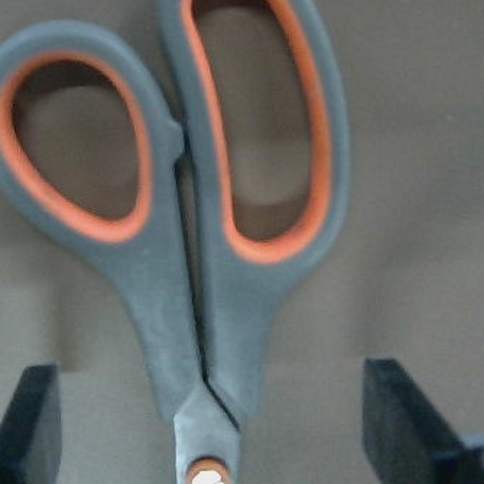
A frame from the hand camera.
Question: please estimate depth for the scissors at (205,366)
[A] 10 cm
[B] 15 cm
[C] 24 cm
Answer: [B]

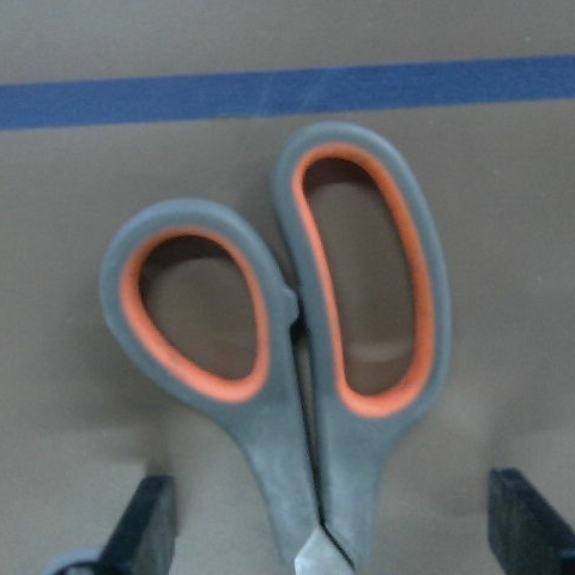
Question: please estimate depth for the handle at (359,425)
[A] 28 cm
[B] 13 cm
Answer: [B]

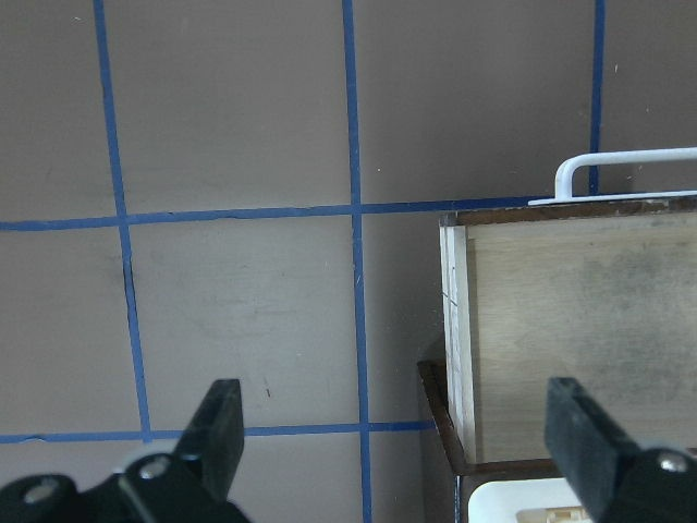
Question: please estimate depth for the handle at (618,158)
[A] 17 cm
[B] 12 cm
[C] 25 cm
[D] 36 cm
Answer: [D]

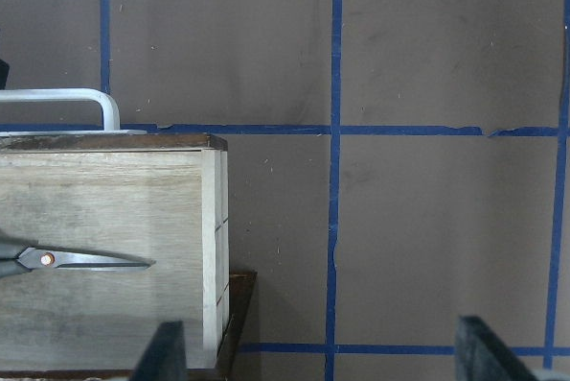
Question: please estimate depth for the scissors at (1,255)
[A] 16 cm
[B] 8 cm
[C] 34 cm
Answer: [C]

